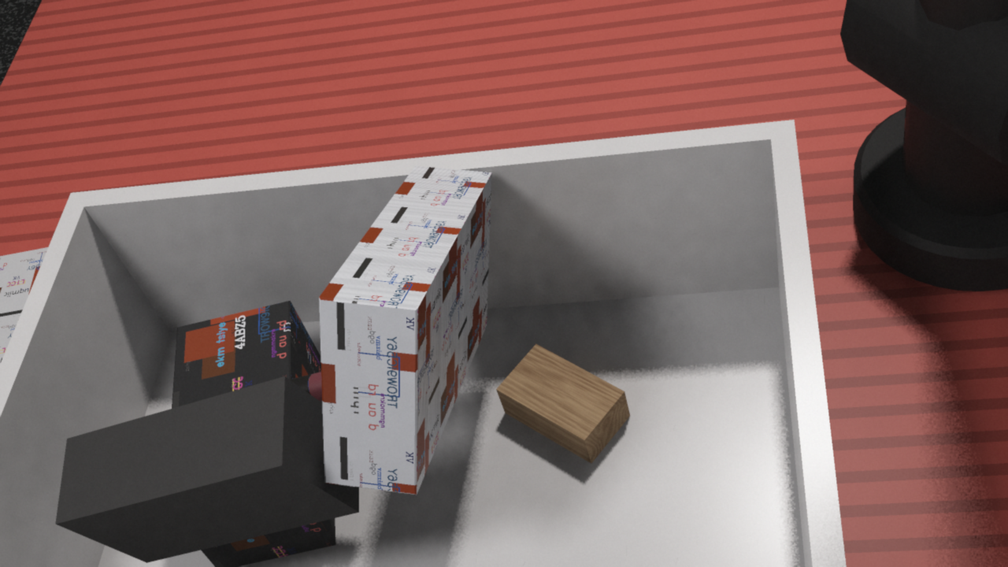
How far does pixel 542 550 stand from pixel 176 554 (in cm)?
17.9

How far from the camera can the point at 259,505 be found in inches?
20.62

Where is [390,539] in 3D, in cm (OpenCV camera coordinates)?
(-6.0, 13.4, 63.0)

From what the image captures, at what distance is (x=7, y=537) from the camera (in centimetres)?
58.1

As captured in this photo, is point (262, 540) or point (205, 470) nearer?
point (205, 470)

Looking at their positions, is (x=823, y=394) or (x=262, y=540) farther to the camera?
(x=262, y=540)

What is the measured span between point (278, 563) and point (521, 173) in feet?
0.795

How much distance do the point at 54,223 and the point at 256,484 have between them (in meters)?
0.431

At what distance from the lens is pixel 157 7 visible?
3.291 feet

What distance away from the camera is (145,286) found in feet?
2.373

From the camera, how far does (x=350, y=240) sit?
26.64 inches

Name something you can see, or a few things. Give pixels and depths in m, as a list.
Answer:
- box [404, 329]: 0.478 m

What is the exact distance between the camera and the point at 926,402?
2.030 feet

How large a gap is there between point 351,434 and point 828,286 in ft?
1.015

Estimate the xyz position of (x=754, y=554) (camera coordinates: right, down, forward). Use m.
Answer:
(0.121, 0.132, 0.582)

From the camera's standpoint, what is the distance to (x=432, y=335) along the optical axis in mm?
510

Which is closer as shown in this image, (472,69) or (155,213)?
(155,213)

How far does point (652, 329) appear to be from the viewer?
68.1 cm
